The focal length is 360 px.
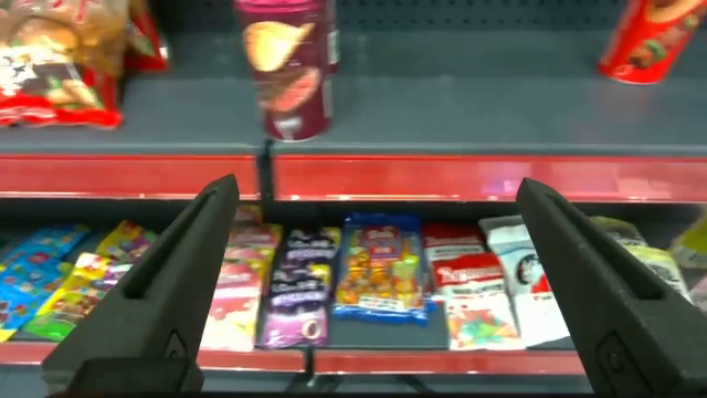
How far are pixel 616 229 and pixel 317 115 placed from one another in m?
0.75

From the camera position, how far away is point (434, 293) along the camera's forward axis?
663mm

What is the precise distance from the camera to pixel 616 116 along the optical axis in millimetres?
347

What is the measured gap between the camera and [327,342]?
617 mm

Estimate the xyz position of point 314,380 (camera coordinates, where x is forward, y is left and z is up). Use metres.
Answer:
(0.905, 0.092, -0.436)

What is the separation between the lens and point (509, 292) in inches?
25.95

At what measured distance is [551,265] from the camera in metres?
0.11

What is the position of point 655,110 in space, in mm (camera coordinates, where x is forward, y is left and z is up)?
(357, -303, 96)

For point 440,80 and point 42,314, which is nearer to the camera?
point 440,80

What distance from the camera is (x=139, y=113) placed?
369mm

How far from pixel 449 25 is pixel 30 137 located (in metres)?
0.52

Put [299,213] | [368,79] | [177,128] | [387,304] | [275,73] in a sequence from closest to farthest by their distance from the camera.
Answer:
[275,73], [177,128], [368,79], [387,304], [299,213]

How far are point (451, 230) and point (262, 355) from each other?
44.4 centimetres

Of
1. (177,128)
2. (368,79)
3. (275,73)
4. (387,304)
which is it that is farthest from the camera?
(387,304)

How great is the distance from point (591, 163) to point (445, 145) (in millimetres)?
124

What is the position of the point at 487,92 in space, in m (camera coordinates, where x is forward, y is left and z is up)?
(0.389, -0.147, 0.123)

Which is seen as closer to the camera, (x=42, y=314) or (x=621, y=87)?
(x=621, y=87)

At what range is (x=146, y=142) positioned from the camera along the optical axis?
1.080 ft

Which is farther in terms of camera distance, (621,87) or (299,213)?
(299,213)

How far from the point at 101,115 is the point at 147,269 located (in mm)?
345

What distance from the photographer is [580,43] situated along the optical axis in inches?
19.04

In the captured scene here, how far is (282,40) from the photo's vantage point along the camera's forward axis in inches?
10.49

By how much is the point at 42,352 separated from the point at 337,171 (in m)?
0.69
